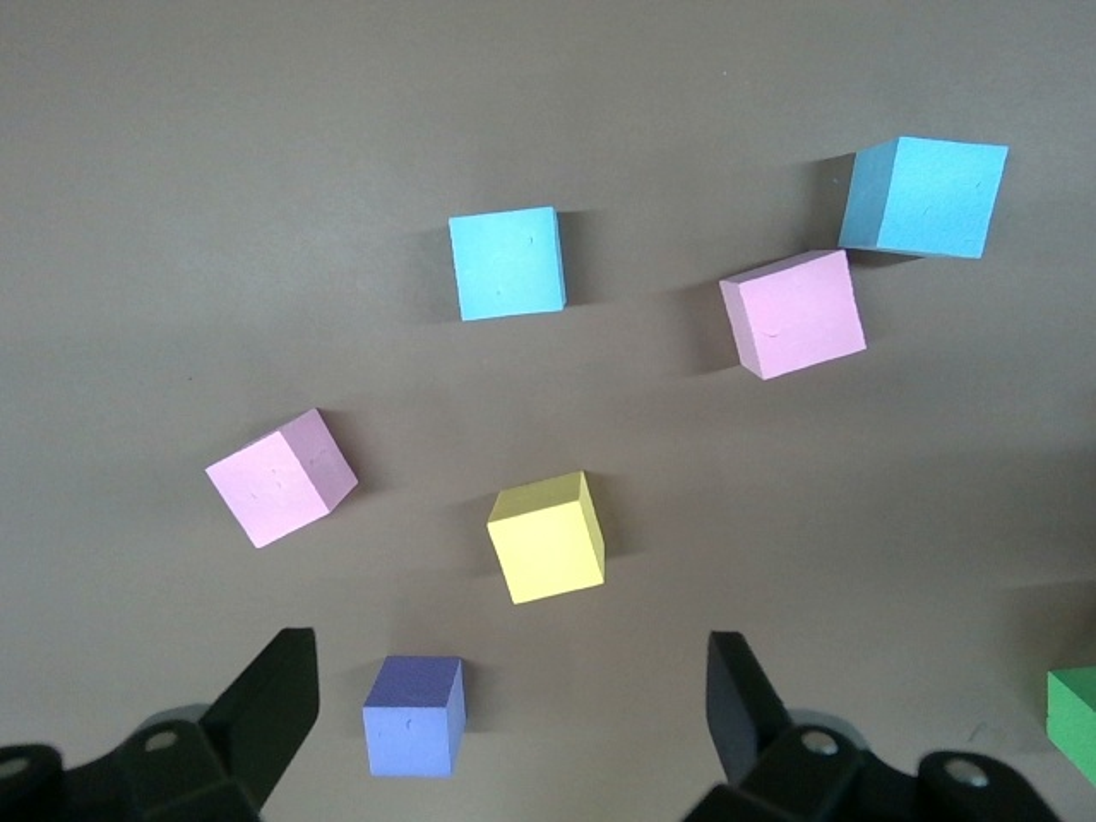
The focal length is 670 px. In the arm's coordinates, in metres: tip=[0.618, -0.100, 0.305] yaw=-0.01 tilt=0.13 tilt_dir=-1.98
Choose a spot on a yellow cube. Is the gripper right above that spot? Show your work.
Yellow cube: pixel (542, 526)
Where the gripper would land: (560, 414)
Gap right in the image ≈ -0.011 m
Gap up in the image ≈ -0.061 m
Image right, in the arm's axes = (cos(yaw), sin(yaw)) = (cos(-0.01), sin(-0.01)) = (1.000, -0.010)
Image up, in the arm's axes = (-sin(yaw), cos(yaw)) = (0.010, 1.000)
Move = gap right * image right + gap up * image up = -0.011 * (1.000, -0.010) + (-0.061) * (0.010, 1.000) = (-0.012, -0.061) m
Target = tip + move = (0.618, -0.100) + (-0.012, -0.061) = (0.606, -0.161) m
Distance to move = sqrt((-0.012)^2 + (-0.061)^2) = 0.062 m
Lined up (within 0.02 m)? 0.062 >= 0.02, so no
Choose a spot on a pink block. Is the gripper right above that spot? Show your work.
Pink block: pixel (286, 480)
Where the gripper would land: (560, 414)
Gap right in the image ≈ -0.176 m
Gap up in the image ≈ -0.030 m
Image right, in the arm's axes = (cos(yaw), sin(yaw)) = (cos(-0.01), sin(-0.01)) = (1.000, -0.010)
Image up, in the arm's axes = (-sin(yaw), cos(yaw)) = (0.010, 1.000)
Move = gap right * image right + gap up * image up = -0.176 * (1.000, -0.010) + (-0.030) * (0.010, 1.000) = (-0.176, -0.028) m
Target = tip + move = (0.618, -0.100) + (-0.176, -0.028) = (0.442, -0.128) m
Distance to move = sqrt((-0.176)^2 + (-0.028)^2) = 0.178 m
Lined up (within 0.02 m)? 0.178 >= 0.02, so no
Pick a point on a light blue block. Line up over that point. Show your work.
Light blue block: pixel (922, 196)
Where the gripper would land: (560, 414)
Gap right in the image ≈ 0.206 m
Gap up in the image ≈ 0.134 m
Image right, in the arm's axes = (cos(yaw), sin(yaw)) = (cos(-0.01), sin(-0.01)) = (1.000, -0.010)
Image up, in the arm's axes = (-sin(yaw), cos(yaw)) = (0.010, 1.000)
Move = gap right * image right + gap up * image up = 0.206 * (1.000, -0.010) + 0.134 * (0.010, 1.000) = (0.207, 0.132) m
Target = tip + move = (0.618, -0.100) + (0.207, 0.132) = (0.825, 0.032) m
Distance to move = sqrt(0.207^2 + 0.132^2) = 0.246 m
Already lined up (within 0.02 m)? 0.246 >= 0.02, so no
